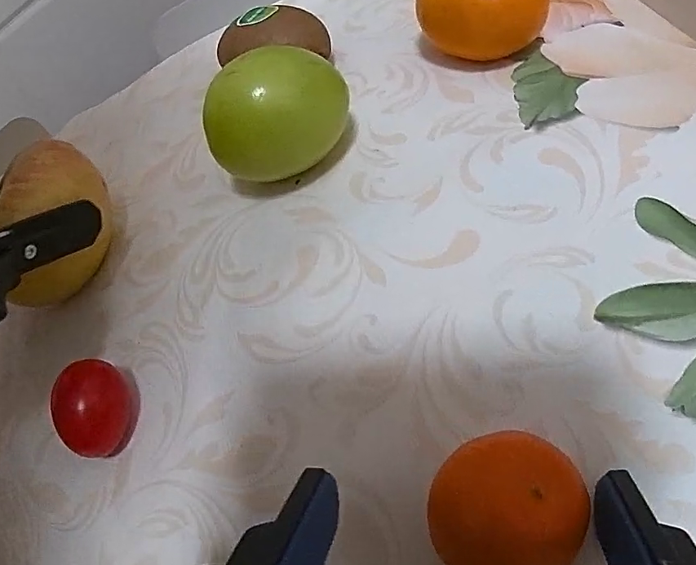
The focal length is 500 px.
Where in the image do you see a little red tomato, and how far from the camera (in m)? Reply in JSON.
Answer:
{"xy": [94, 407], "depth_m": 0.146}

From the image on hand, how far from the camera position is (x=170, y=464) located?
0.485ft

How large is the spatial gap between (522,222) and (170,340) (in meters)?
0.128

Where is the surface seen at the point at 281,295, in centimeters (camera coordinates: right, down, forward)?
(-2.3, 0.4, 16.7)

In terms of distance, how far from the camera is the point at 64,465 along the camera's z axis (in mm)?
163

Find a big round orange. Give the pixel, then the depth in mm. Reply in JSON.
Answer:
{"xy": [483, 5], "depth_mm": 175}

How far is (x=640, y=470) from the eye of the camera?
0.103 m

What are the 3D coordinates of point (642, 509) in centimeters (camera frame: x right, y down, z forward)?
(5.7, 4.4, 7.8)

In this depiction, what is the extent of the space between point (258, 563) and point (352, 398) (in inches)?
2.62

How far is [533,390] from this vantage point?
124 mm

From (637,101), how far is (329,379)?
0.516 feet

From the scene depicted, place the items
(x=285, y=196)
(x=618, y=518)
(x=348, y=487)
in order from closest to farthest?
(x=618, y=518)
(x=348, y=487)
(x=285, y=196)

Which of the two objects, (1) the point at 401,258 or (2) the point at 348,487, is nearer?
(2) the point at 348,487

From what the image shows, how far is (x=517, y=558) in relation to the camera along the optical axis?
0.083 meters

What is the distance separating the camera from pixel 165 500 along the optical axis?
14.2 centimetres

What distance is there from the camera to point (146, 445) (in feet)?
0.507

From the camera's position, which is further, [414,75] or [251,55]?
[414,75]

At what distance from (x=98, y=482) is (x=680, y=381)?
0.628 ft

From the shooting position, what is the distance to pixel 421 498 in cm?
11.9

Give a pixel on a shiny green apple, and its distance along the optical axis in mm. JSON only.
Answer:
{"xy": [275, 122], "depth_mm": 165}
